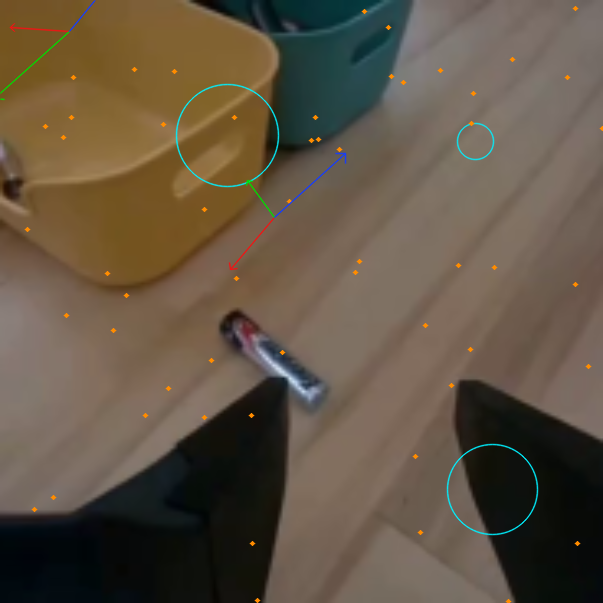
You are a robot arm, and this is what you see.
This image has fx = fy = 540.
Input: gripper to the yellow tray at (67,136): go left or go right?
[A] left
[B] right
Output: A
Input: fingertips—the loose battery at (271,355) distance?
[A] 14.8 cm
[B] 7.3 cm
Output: B
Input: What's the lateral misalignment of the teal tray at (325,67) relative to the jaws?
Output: left by 0.8 cm
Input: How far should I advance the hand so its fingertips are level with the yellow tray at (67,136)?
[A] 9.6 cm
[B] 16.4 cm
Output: B
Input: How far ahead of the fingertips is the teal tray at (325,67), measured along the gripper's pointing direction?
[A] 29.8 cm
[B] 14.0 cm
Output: B
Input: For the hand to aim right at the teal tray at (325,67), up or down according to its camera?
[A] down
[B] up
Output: B
